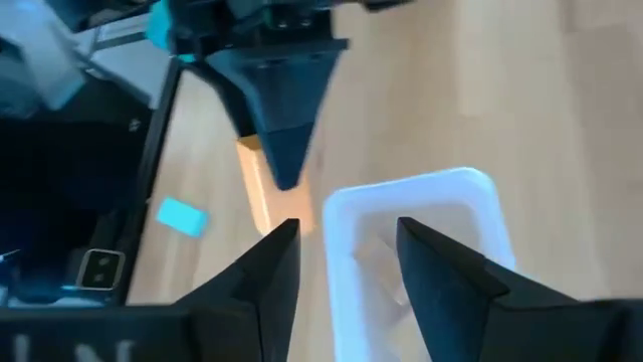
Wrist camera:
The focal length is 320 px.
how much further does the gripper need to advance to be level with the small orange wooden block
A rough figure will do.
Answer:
7 centimeters.
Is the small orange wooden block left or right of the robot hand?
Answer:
left
